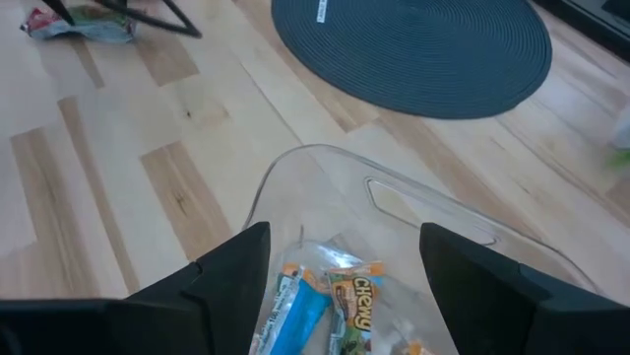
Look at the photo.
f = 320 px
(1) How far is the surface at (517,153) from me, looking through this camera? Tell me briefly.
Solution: About 32.7 cm.
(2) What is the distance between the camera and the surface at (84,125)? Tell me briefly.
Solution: Maybe 29.7 cm.
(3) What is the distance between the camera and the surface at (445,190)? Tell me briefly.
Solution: Depth: 29.6 cm.
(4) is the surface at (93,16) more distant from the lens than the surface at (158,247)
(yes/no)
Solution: yes
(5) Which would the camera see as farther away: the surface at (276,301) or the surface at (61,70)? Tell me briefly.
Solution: That's the surface at (61,70).
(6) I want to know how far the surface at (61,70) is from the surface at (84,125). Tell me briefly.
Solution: Best guess: 8.4 cm.
